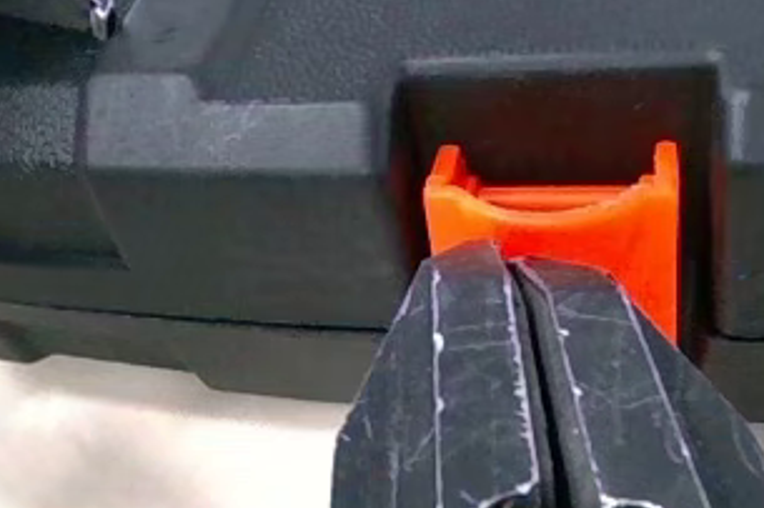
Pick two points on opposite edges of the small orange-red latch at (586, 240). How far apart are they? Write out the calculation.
Actual span ≈ 2.7 cm
Edge pixels: (429, 240), (680, 240)
Span in pixels = 680 - 429 = 251 px
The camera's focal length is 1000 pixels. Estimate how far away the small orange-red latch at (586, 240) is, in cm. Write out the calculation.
Distance = focal length · actual span / span in pixels = 1000 · 2.7 / 251 = 10.8 cm
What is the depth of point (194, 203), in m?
0.115
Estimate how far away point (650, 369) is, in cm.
7.3
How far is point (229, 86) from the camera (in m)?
0.115
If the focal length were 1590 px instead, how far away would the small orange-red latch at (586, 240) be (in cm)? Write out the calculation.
Distance = focal length · actual span / span in pixels = 1590 · 2.7 / 251 = 17.1 cm
